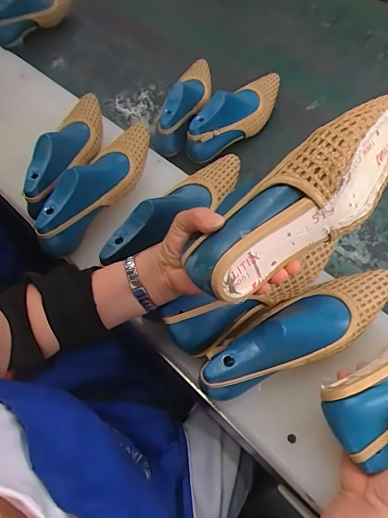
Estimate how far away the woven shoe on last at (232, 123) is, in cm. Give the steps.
Opposite edges: (186, 142), (279, 88)
True span across the view ≈ 20.2 cm
Span in the image = √((279 − 186)² + (142 − 88)²) = 108 px
Focal length ≈ 390 px
Depth = focal length × true span ÷ span in the image = 390 × 20.2 ÷ 108 = 72.9 cm
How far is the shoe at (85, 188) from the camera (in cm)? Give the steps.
Opposite edges: (148, 128), (40, 242)
True span across the view ≈ 22.7 cm
Span in the image = √((148 − 40)² + (242 − 128)²) = 157 px
Depth = focal length × true span ÷ span in the image = 390 × 22.7 ÷ 157 = 56.4 cm
